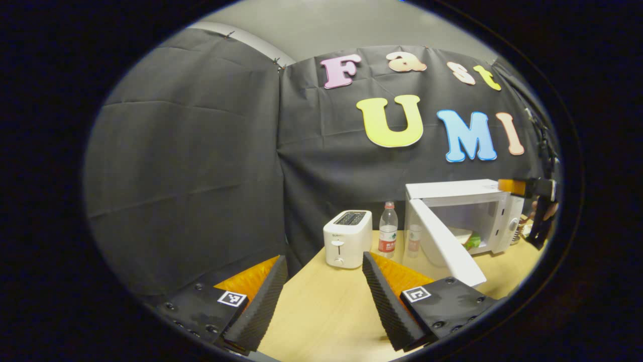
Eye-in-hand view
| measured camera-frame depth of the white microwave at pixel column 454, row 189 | 39.3 cm |
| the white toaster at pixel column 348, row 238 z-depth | 46.0 cm |
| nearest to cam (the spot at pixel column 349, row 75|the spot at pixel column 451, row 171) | the spot at pixel column 451, row 171 |
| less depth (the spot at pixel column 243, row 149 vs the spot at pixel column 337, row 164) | the spot at pixel column 243, row 149 |
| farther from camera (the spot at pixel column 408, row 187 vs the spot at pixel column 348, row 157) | the spot at pixel column 348, row 157 |
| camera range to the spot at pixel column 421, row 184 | 59.7 cm |
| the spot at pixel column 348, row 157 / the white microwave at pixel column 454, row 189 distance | 53.5 cm |
